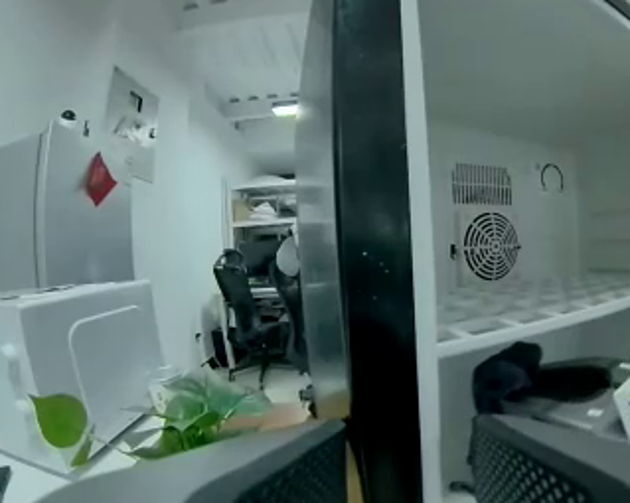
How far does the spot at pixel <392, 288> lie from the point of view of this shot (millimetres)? ~81mm.
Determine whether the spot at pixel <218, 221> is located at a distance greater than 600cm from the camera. No.
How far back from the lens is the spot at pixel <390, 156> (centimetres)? ~8.1cm.
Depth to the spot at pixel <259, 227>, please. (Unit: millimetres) ~3478mm.
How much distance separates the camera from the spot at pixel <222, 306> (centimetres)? ~288.4cm.
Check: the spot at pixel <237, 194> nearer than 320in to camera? Yes.
